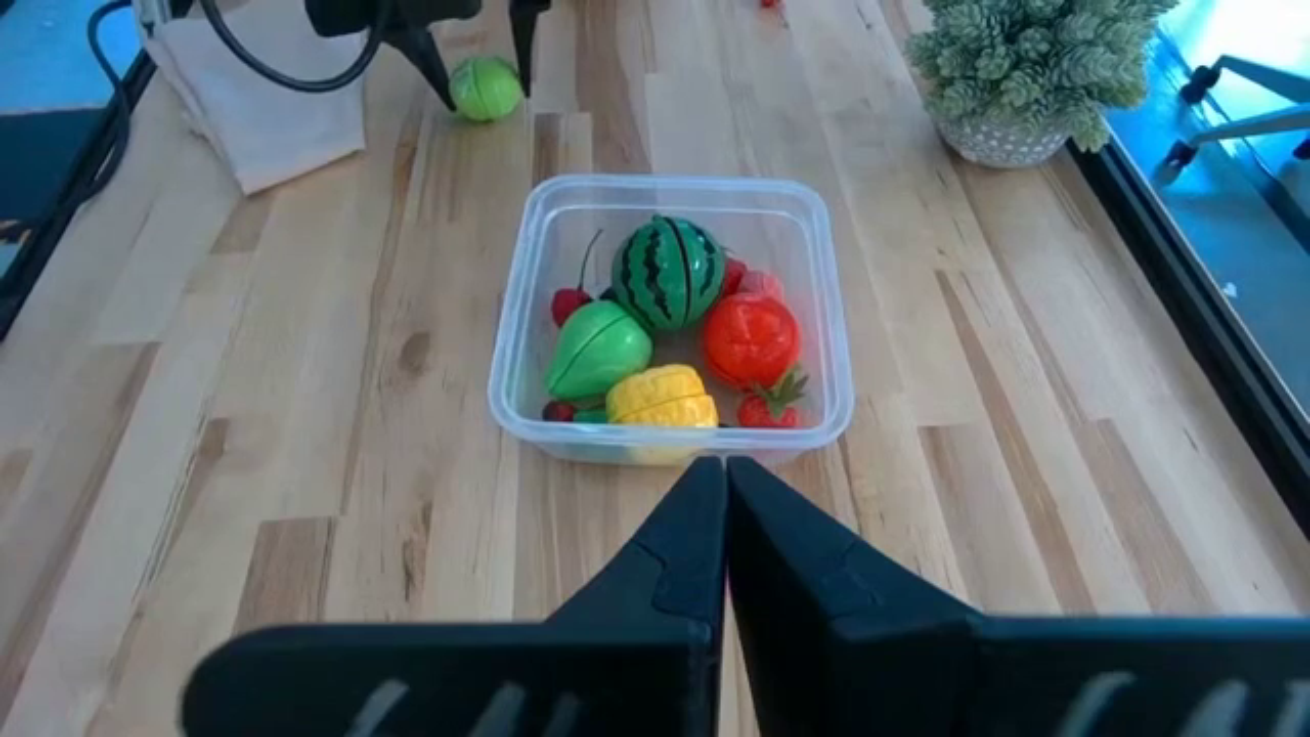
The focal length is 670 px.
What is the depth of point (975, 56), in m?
0.413
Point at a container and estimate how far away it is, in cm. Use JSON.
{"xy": [762, 213], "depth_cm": 39.2}
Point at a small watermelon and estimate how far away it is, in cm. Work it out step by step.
Pixel: (670, 263)
Edges: (631, 235), (705, 309)
Apparent size = sqrt((705 - 631)**2 + (309 - 235)**2) = 105 px
Real size ~ 6.0 cm
Distance from the camera = focal length * real size / apparent size = 670 * 6.0 / 105 = 38.3 cm
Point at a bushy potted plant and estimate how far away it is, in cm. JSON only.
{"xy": [1030, 62], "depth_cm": 40.3}
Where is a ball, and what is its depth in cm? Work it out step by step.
Pixel: (484, 80)
Edges: (451, 90), (520, 90)
Apparent size = 520 - 451 = 69 px
Real size ~ 5.1 cm
Distance from the camera = focal length * real size / apparent size = 670 * 5.1 / 69 = 49.5 cm
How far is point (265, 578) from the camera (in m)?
0.324
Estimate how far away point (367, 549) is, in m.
0.332
